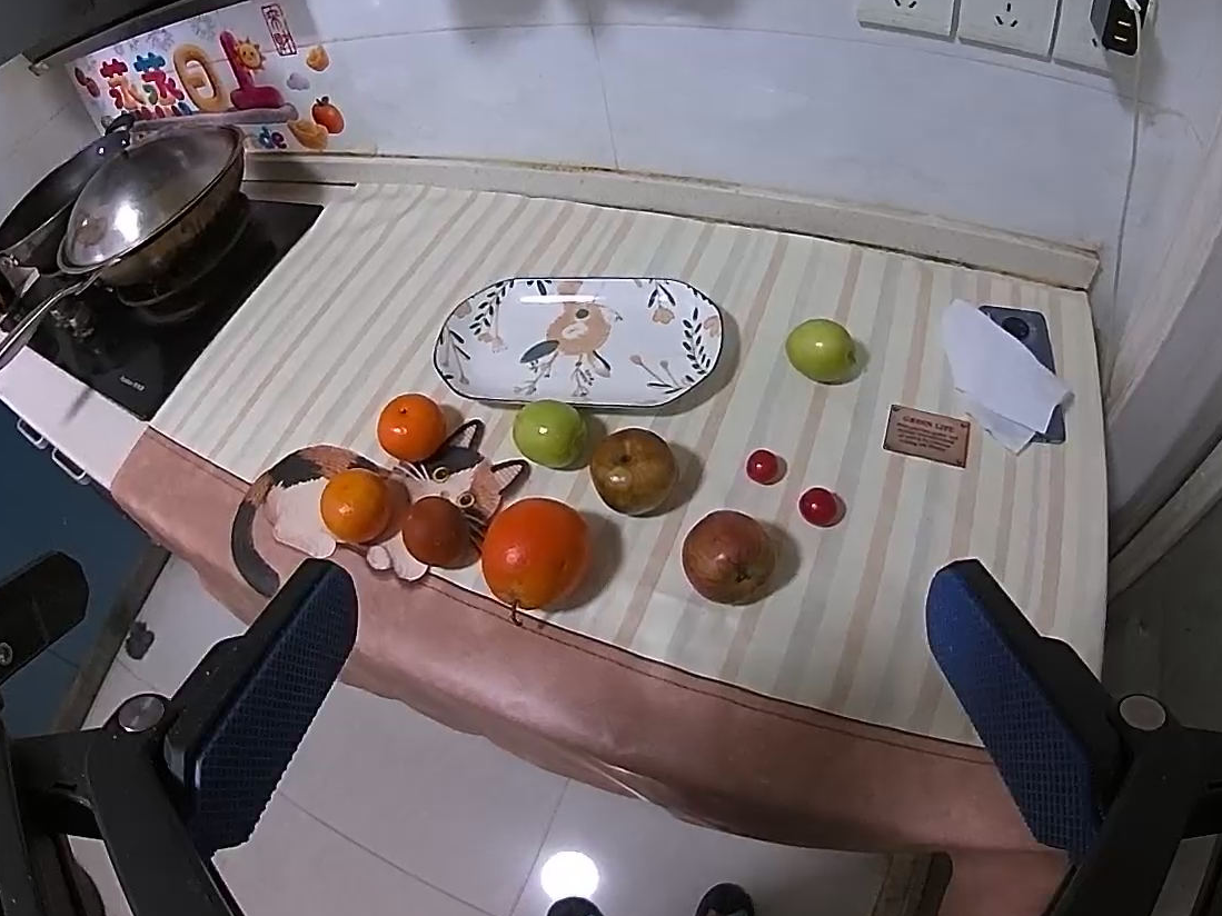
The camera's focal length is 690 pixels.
Query: Consider two statements: the brown russet apple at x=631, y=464 is to the right of the white tissue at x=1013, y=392, and the brown russet apple is to the left of the white tissue. Which statement holds, the first claim or the second claim?
Result: the second claim
Query: If the arm picks up objects in order from the right of the image to the left, which does it grab first, the white tissue or the brown russet apple?
Result: the white tissue
Query: If the photo is revealed on screen with a downward wipe, which of the white tissue or the large glossy orange at x=537, y=544 shows up first?
Result: the white tissue
Query: If this photo were flipped upside down, would the large glossy orange at x=537, y=544 appear below the white tissue?
Result: no
